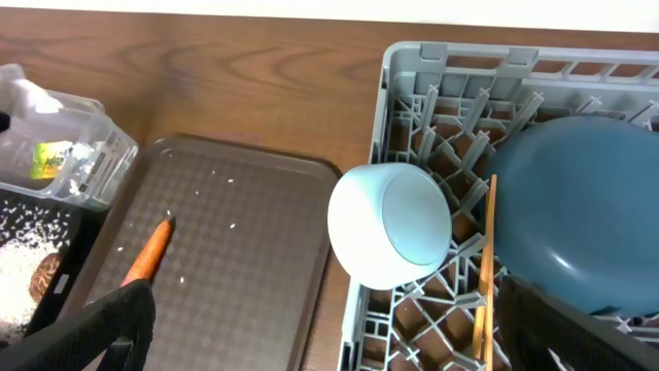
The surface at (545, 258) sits 29.0 centimetres from the camera.
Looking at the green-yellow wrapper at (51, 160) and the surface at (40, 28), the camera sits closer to the green-yellow wrapper at (51, 160).
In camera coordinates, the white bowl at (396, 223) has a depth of 26.9 centimetres.
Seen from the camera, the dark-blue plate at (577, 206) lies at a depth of 29.2 centimetres.
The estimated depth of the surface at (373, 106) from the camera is 47.4 centimetres.
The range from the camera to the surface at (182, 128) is 50.2 centimetres.
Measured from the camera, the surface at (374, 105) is 47.5 centimetres away.
